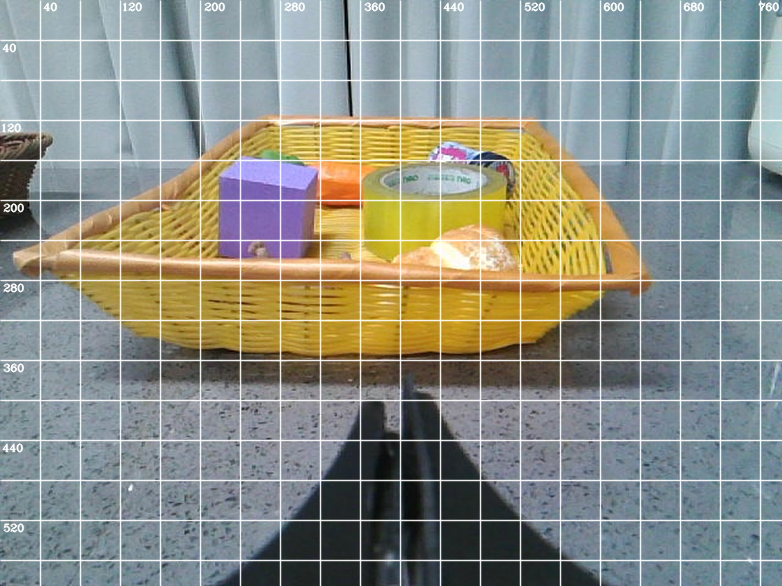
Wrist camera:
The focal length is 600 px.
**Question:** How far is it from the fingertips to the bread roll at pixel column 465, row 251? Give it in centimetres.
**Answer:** approximately 20.9 cm

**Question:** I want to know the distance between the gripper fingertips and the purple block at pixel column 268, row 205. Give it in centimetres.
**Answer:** approximately 31.9 cm

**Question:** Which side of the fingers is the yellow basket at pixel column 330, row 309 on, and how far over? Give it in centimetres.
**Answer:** left by 3.1 cm

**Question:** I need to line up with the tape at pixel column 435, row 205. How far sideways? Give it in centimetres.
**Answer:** right by 2.8 cm

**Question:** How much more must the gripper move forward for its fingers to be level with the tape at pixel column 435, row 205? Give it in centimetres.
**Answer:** approximately 30.4 cm

